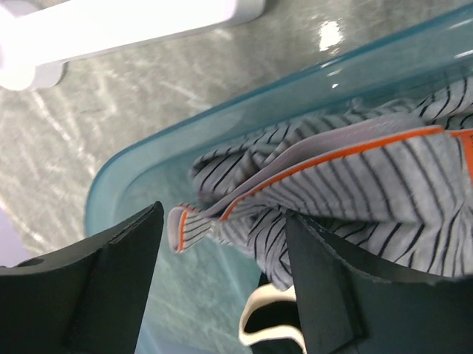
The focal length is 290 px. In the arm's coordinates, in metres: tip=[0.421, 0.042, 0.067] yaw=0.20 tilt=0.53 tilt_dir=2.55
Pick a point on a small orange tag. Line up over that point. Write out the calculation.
Small orange tag: pixel (465, 136)
Where the gripper would land: (224, 213)
Gap right in the picture: about 0.097 m
Gap up in the picture: about 0.047 m
Picture right, in the arm's axes = (cos(yaw), sin(yaw)) = (cos(0.20), sin(0.20)) = (0.980, 0.199)
Picture up, in the arm's axes = (-sin(yaw), cos(yaw)) = (-0.199, 0.980)
Move = gap right * picture right + gap up * picture up = 0.097 * (0.980, 0.199) + 0.047 * (-0.199, 0.980) = (0.086, 0.065) m
New position = tip + move = (0.421, 0.042) + (0.086, 0.065) = (0.507, 0.107) m
Length of the move = sqrt(0.086^2 + 0.065^2) = 0.108 m
Lined up before the move (within 0.02 m)? 0.108 >= 0.02, so no
